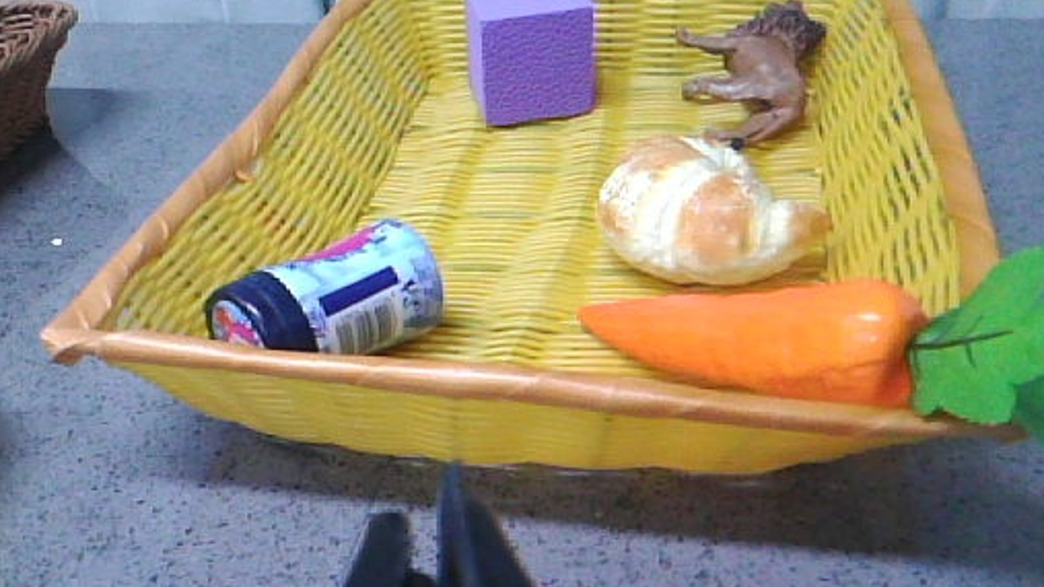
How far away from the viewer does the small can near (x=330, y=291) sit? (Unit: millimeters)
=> About 363 millimeters.
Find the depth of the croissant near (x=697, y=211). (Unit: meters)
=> Approximately 0.400 meters.
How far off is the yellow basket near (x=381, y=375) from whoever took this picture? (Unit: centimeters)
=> Looks like 29.8 centimeters.
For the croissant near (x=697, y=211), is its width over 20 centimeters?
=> No
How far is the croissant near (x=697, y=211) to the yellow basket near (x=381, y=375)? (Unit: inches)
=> Close to 6.6 inches.
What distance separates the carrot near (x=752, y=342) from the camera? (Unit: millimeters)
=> Around 317 millimeters.
